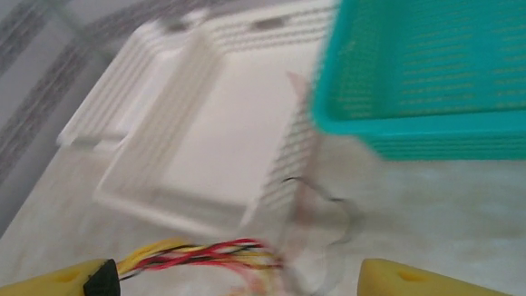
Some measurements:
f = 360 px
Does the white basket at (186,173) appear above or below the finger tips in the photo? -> Above
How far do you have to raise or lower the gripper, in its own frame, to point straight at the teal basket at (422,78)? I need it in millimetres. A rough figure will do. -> Down: 39 mm
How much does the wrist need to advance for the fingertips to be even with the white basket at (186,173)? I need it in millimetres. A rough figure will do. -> Roughly 383 mm
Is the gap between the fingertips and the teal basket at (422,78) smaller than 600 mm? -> Yes
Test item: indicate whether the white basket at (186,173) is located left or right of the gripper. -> Left
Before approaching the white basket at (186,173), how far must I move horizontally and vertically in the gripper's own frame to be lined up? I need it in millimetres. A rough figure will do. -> Left: 72 mm, then down: 198 mm
